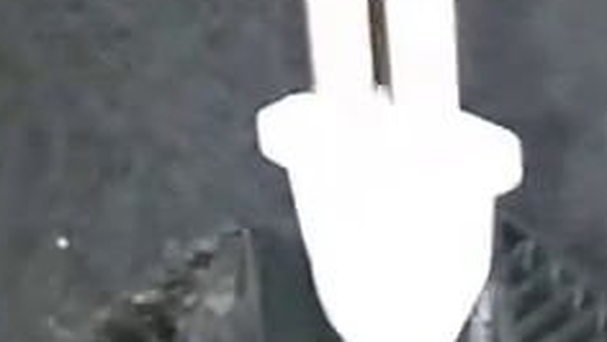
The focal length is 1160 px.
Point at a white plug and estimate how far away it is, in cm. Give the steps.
Location: (397, 176)
Endpoints: (305, 243), (521, 168)
Size in the image = sqrt((521 - 305)**2 + (243 - 168)**2) = 229 px
True size ~ 2.1 cm
Distance = focal length * true size / size in the image = 1160 * 2.1 / 229 = 10.6 cm
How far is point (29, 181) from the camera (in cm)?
11.3
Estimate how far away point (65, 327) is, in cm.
11.8
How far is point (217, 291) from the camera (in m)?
0.110
